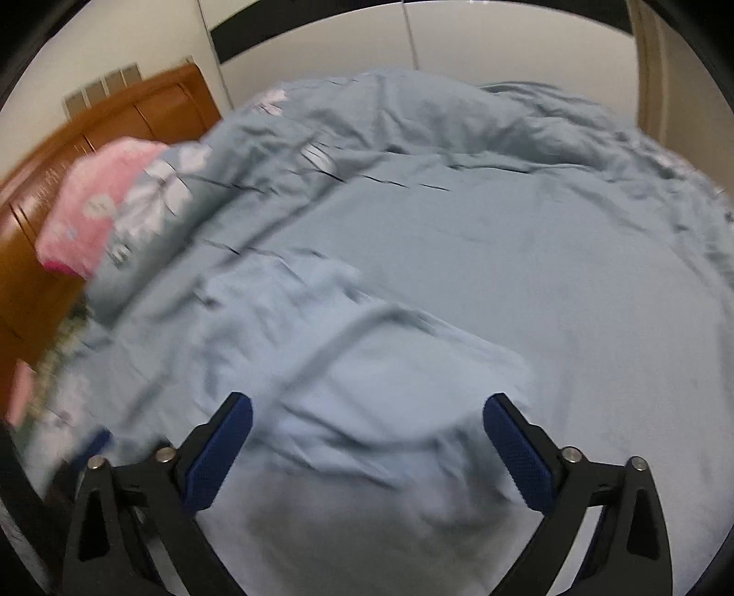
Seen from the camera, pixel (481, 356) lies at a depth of 18.0 cm.
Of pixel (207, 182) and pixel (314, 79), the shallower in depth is pixel (207, 182).
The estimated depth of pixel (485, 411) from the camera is 11.2 cm.
